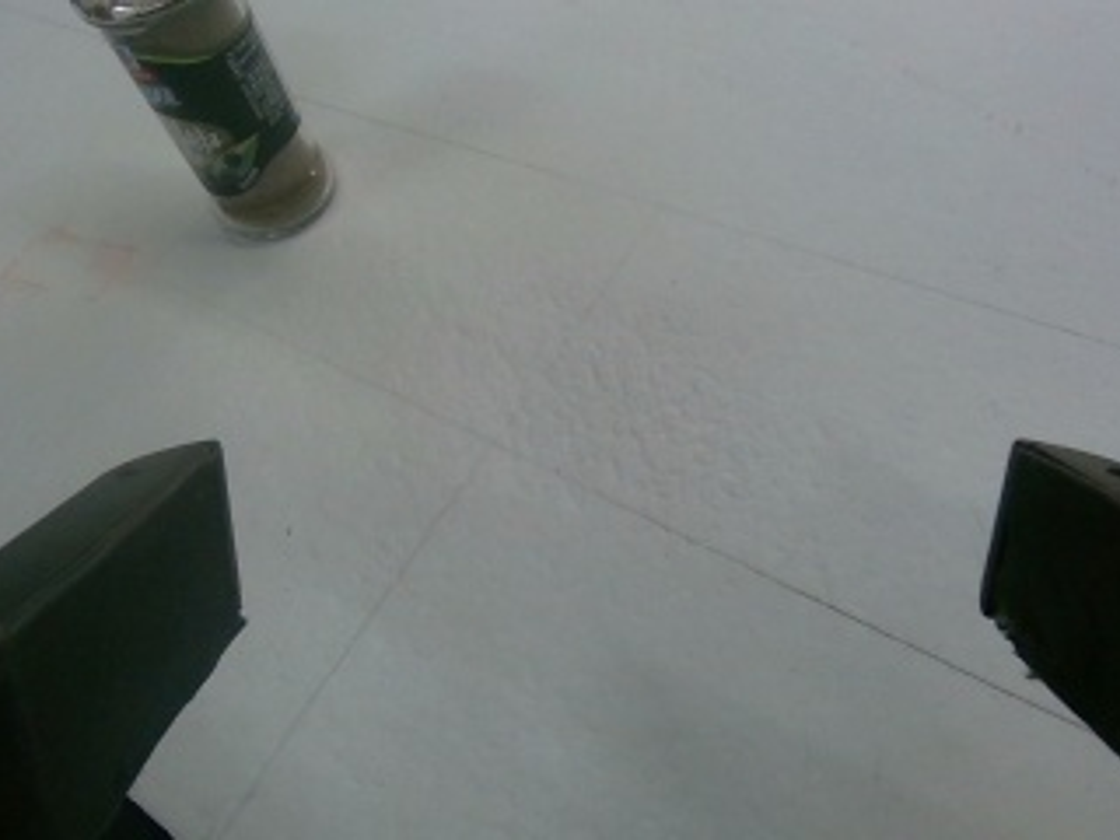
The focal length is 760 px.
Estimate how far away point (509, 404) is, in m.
0.201
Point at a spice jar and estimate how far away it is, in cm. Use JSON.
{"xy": [187, 43], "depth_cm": 19.1}
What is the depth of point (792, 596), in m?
0.164
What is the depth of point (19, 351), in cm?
23.9
